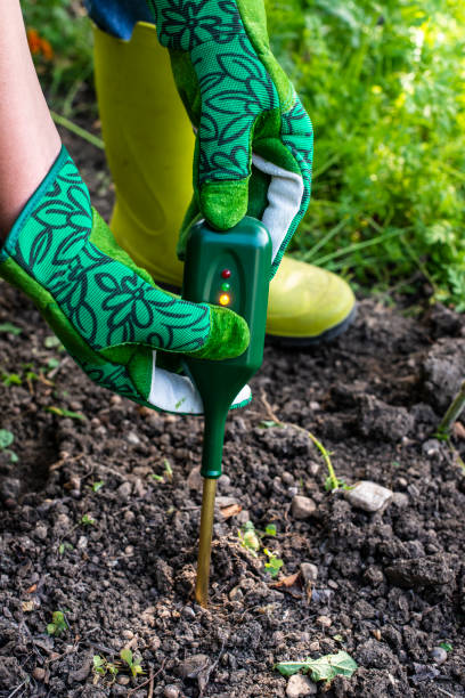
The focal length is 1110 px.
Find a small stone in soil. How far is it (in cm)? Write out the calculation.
Position in the image: (368, 496)
Opposite edges: (344, 494), (391, 497)
Apparent size = sqrt((391 - 344)^2 + (497 - 494)^2) = 47 px
Actual size: about 3.7 cm
Distance from the camera = focal length * actual size / apparent size = 1110 * 3.7 / 47 = 87.4 cm
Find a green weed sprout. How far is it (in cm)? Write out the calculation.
Position in the image: (320, 667)
Opposite edges: (276, 668), (357, 665)
Apparent size = sqrt((357 - 276)^2 + (668 - 665)^2) = 81 px
Actual size: about 5.6 cm
Distance from the camera = focal length * actual size / apparent size = 1110 * 5.6 / 81 = 76.7 cm
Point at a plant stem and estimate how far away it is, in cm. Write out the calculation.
Position in the image: (311, 437)
Opposite edges: (261, 394), (339, 485)
Apparent size = sqrt((339 - 261)^2 + (485 - 394)^2) = 120 px
Actual size: about 9.7 cm
Distance from the camera = focal length * actual size / apparent size = 1110 * 9.7 / 120 = 89.7 cm
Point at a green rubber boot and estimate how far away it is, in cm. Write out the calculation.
Position in the image: (170, 189)
Opposite edges: (95, 30), (309, 342)
Apparent size = sqrt((309 - 95)^2 + (342 - 30)^2) = 378 px
Actual size: about 33.8 cm
Distance from the camera = focal length * actual size / apparent size = 1110 * 33.8 / 378 = 99.3 cm
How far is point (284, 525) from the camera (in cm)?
88.0
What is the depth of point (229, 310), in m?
0.75
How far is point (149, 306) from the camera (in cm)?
73.6
